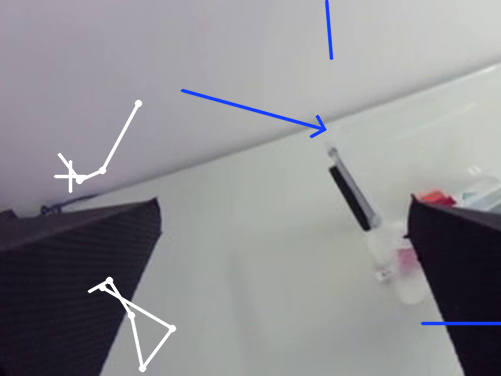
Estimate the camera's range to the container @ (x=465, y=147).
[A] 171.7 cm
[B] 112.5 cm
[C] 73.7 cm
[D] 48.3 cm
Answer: D
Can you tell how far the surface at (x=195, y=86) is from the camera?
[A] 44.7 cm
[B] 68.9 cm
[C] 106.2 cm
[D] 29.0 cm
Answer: B
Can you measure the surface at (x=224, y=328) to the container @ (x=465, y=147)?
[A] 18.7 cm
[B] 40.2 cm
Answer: B
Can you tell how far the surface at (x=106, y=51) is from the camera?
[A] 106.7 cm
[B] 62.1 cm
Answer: B
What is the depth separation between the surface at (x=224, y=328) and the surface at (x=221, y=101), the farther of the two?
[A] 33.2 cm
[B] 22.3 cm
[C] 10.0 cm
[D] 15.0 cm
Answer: B
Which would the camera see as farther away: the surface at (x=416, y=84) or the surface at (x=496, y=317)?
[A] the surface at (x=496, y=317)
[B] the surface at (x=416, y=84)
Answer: B
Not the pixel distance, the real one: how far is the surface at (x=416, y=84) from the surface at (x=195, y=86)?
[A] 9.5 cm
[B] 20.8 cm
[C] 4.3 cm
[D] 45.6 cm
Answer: D
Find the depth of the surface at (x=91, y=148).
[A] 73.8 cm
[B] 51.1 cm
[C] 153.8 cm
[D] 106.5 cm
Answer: A
